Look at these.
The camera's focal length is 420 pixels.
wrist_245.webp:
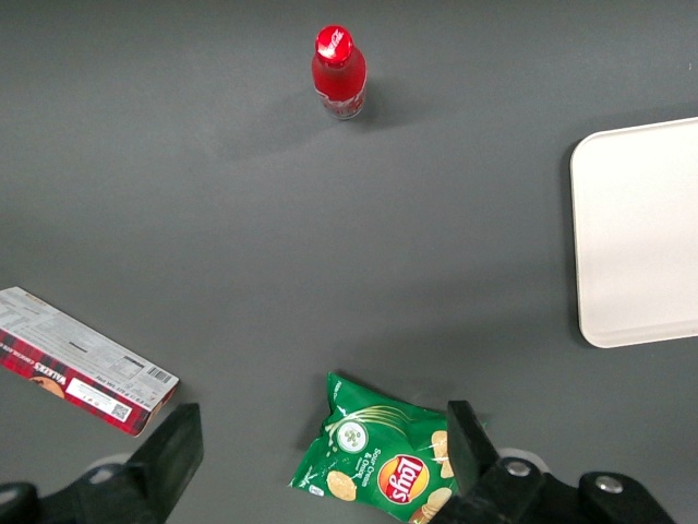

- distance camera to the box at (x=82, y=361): 48.3cm
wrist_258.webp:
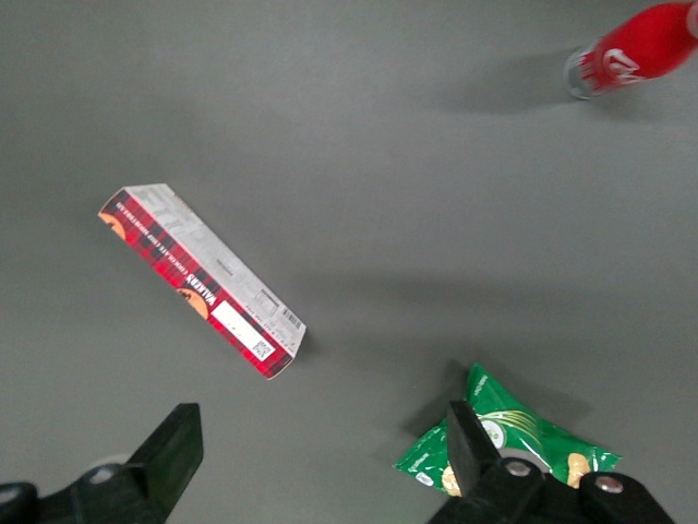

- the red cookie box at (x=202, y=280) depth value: 42.0cm
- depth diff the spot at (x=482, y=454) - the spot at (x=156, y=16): -33.4cm
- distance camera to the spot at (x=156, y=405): 55.6cm
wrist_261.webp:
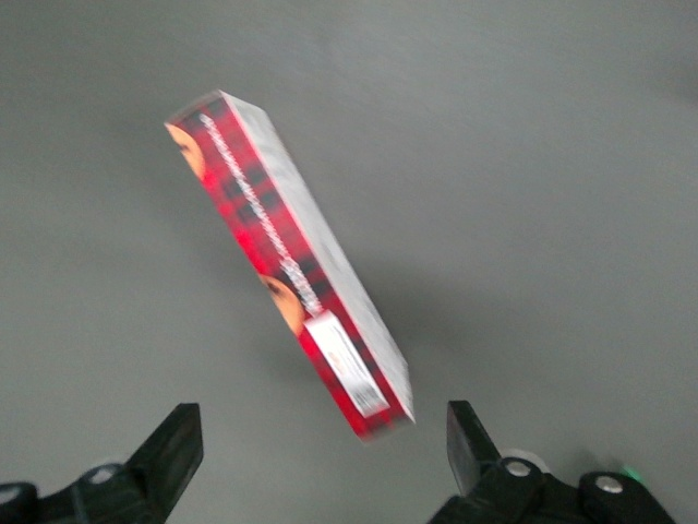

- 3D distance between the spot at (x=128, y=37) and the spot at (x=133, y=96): 4.2cm
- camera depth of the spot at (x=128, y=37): 31.7cm
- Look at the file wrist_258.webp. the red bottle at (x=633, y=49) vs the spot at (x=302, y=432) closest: the red bottle at (x=633, y=49)
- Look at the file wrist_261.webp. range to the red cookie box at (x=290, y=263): 26.1cm
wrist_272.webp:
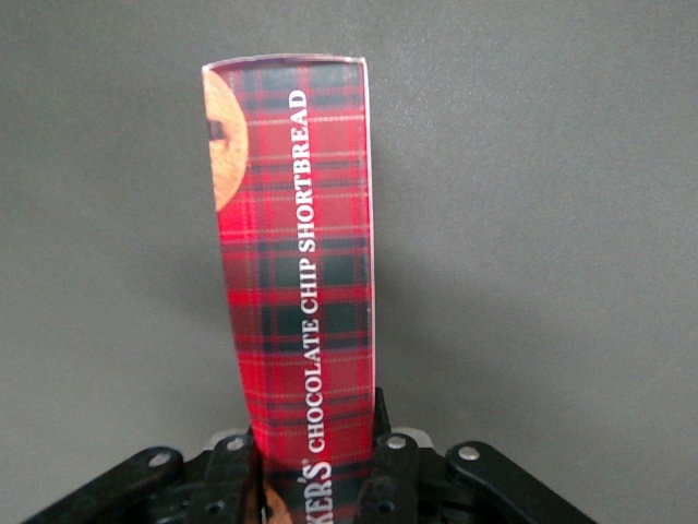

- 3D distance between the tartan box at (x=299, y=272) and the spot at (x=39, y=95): 17.6cm
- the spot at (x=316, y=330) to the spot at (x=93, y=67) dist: 17.1cm
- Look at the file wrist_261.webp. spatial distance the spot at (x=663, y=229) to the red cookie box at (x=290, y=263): 28.5cm
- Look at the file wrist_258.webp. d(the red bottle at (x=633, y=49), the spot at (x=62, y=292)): 64.7cm
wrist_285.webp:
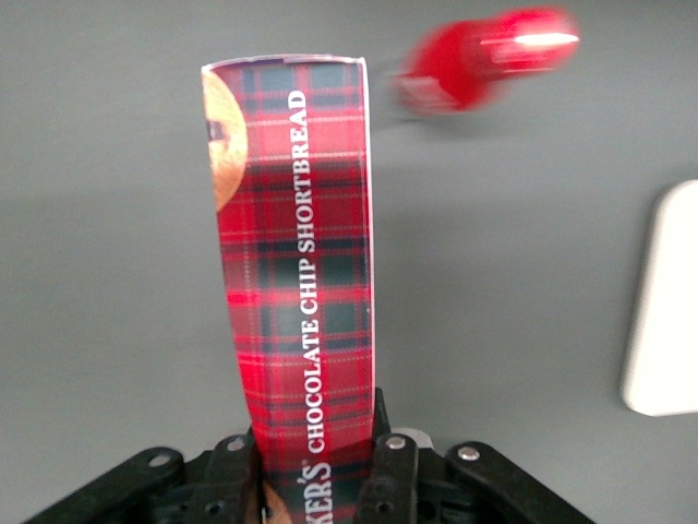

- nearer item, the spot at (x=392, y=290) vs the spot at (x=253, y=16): the spot at (x=253, y=16)
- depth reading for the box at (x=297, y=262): 9.8cm
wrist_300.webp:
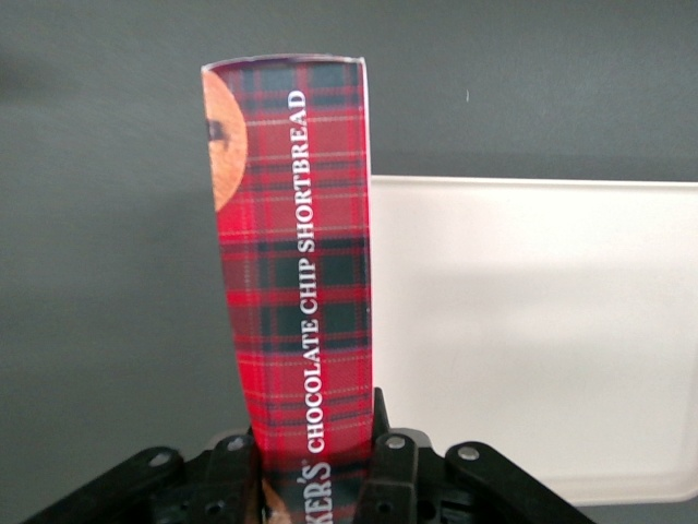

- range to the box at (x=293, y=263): 9.8cm
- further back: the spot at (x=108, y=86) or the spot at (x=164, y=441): the spot at (x=164, y=441)
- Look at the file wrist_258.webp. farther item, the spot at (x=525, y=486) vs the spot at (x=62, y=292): the spot at (x=62, y=292)
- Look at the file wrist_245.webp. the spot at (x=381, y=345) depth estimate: 54.6cm
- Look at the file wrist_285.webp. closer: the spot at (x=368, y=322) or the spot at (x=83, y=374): the spot at (x=368, y=322)
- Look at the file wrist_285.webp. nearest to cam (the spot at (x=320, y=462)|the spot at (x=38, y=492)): the spot at (x=320, y=462)
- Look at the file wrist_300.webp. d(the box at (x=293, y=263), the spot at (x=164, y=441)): 31.0cm
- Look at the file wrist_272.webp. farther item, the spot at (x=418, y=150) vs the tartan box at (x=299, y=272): the spot at (x=418, y=150)
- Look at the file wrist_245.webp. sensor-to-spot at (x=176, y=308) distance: 54.0cm
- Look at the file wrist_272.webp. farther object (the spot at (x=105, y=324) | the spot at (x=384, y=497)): the spot at (x=105, y=324)
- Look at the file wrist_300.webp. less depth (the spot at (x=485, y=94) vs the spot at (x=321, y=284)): the spot at (x=321, y=284)
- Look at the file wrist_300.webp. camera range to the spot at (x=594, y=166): 32.4cm
